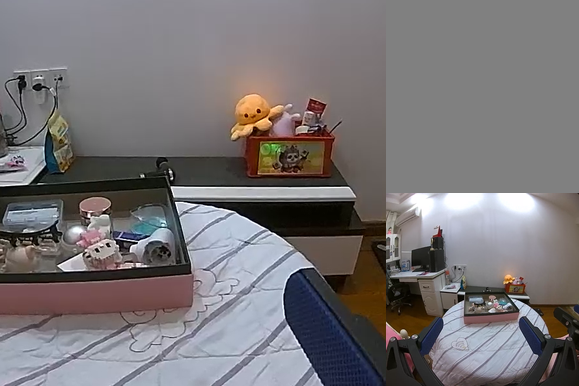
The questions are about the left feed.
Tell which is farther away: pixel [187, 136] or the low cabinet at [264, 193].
Pixel [187, 136]
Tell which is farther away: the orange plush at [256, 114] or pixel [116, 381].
The orange plush at [256, 114]
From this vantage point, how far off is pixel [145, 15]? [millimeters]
1446 millimeters
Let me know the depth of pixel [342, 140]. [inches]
64.8 inches
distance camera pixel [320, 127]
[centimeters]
151.8 centimeters
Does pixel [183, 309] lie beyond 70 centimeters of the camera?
No
